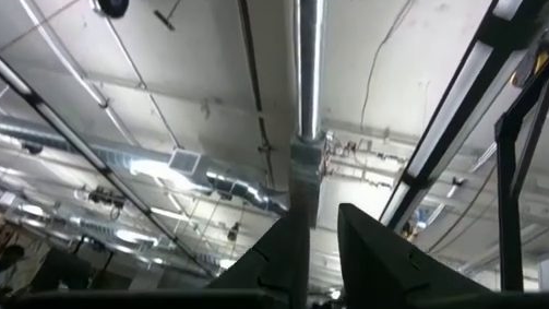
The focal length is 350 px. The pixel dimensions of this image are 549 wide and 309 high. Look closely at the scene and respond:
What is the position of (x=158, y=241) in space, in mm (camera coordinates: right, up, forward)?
(-1811, -1374, 5635)

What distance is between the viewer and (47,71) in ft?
10.951

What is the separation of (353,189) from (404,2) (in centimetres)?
188.6

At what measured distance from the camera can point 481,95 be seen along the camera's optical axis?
59.45 inches

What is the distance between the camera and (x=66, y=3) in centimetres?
262.8

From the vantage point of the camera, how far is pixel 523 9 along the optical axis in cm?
118.1

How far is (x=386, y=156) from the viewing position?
9.419 ft

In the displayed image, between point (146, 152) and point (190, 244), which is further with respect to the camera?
point (190, 244)

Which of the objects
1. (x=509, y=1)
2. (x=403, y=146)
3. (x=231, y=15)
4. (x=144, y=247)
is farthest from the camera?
(x=144, y=247)

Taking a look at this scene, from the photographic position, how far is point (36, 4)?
2.709m

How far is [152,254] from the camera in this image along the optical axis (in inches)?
221.25

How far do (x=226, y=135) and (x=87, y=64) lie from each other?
1.343 meters

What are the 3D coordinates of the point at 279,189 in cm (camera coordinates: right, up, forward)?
(6.7, -40.2, 407.3)

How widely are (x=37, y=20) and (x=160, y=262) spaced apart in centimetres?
392.2

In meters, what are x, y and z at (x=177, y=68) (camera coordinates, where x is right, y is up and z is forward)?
(-0.780, 0.695, 2.895)

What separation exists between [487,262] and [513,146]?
131.95 inches

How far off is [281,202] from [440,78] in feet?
7.771

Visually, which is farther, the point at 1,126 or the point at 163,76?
the point at 1,126

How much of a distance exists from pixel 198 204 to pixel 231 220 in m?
0.523

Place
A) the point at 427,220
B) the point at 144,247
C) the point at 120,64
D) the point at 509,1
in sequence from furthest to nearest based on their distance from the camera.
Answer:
the point at 144,247
the point at 427,220
the point at 120,64
the point at 509,1

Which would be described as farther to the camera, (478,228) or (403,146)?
(478,228)

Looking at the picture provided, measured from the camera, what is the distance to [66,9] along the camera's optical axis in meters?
2.673

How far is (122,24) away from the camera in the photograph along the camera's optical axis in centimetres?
267.9
